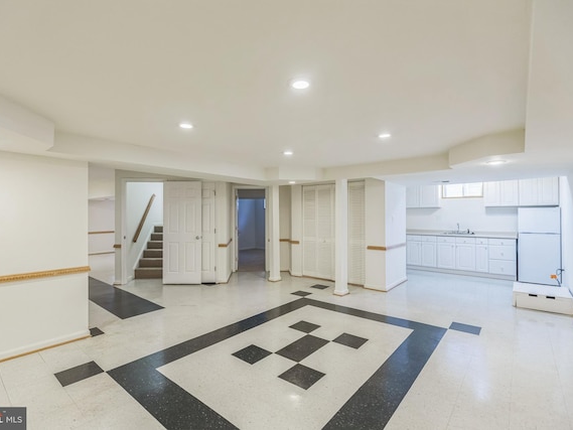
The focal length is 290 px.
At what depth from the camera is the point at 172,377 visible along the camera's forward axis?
2416 mm

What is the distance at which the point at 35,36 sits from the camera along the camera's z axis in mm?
1302

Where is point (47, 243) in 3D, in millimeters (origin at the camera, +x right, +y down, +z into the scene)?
(-2572, 303, 3014)

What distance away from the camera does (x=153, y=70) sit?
1.64 m

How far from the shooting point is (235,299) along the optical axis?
183 inches

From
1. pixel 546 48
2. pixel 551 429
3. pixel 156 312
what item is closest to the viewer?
pixel 546 48

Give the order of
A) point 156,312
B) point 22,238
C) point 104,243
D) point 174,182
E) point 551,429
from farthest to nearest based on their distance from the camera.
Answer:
point 104,243 > point 174,182 > point 156,312 > point 22,238 > point 551,429

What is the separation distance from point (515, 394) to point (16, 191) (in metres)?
4.80

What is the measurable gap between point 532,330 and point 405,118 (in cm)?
308

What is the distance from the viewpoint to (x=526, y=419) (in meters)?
1.98

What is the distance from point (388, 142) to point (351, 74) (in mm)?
1762

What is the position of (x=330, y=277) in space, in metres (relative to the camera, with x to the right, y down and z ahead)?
(0.92, 1.31, 6.05)

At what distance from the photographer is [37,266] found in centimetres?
294

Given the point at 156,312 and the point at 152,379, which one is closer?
the point at 152,379

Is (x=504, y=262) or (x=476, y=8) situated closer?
(x=476, y=8)

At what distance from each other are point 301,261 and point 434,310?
2.91 metres

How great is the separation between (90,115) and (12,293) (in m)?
1.99

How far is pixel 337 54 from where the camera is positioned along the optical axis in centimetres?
148

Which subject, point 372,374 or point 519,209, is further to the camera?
point 519,209

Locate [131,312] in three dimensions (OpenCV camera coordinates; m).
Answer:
(-2.20, 1.38, 3.99)

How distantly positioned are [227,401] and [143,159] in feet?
9.19

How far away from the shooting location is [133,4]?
111 cm

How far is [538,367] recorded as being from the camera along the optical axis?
2.66m
